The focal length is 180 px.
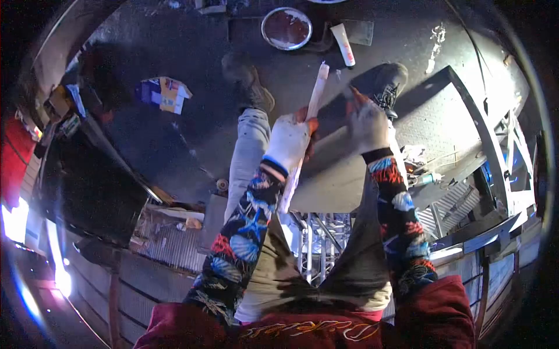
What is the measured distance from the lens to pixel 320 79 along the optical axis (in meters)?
0.358

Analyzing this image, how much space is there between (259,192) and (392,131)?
1.712 feet

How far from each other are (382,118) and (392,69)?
39.0cm

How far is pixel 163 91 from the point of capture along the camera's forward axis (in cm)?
65.5

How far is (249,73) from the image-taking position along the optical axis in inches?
23.44

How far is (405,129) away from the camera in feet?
2.368

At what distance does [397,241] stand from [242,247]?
0.954 feet

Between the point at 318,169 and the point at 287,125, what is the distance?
3.052 feet

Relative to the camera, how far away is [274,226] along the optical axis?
0.434m

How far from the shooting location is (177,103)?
0.721 metres

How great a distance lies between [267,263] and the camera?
376 mm

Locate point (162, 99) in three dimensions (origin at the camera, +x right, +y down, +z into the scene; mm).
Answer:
(-551, -372, 691)

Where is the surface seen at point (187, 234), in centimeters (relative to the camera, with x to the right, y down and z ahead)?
(-226.0, 151.3, 403.3)

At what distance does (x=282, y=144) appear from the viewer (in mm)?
308

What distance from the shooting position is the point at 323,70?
1.159 ft

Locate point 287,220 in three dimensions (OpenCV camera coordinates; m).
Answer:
(0.264, 0.928, 3.630)

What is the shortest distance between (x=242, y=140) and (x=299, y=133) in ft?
0.917
